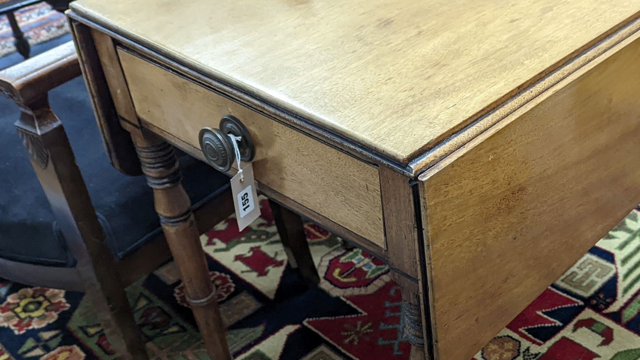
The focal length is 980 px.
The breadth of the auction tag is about 0.03 m.
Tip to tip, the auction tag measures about 0.09 m.
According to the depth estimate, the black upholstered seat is 1.65 m from the camera.
